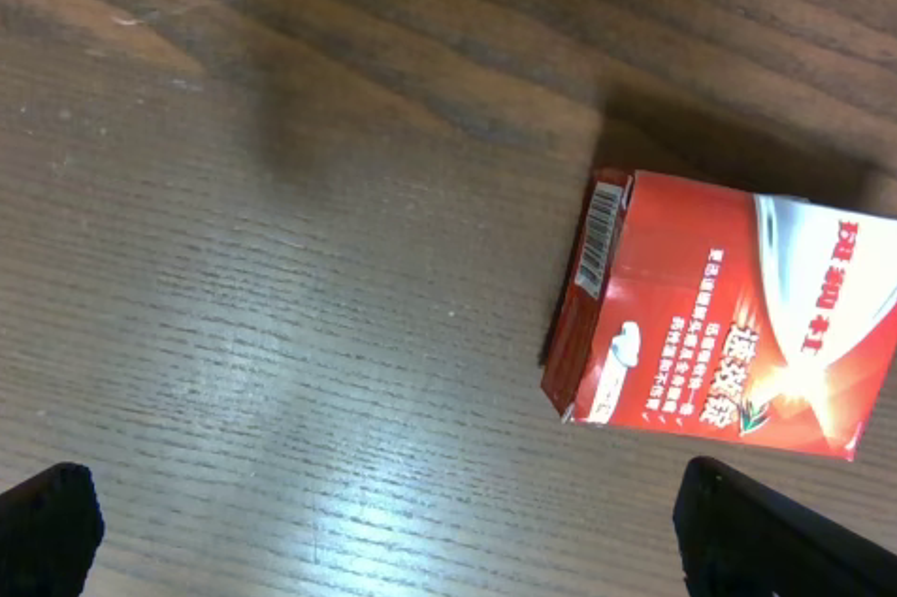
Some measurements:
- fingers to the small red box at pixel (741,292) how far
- ~12.0 centimetres
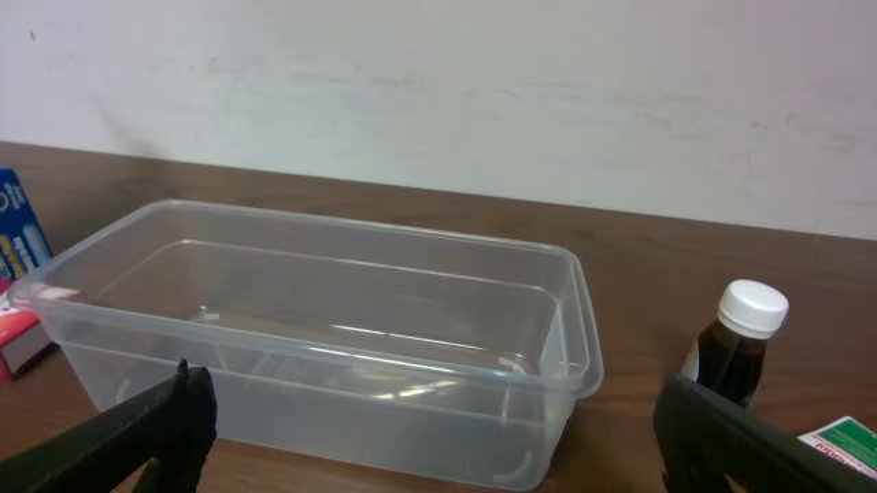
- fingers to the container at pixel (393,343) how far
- ~26.5 centimetres
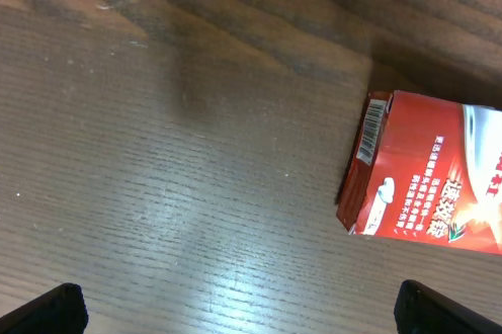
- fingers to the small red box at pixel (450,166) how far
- ~12.3 centimetres
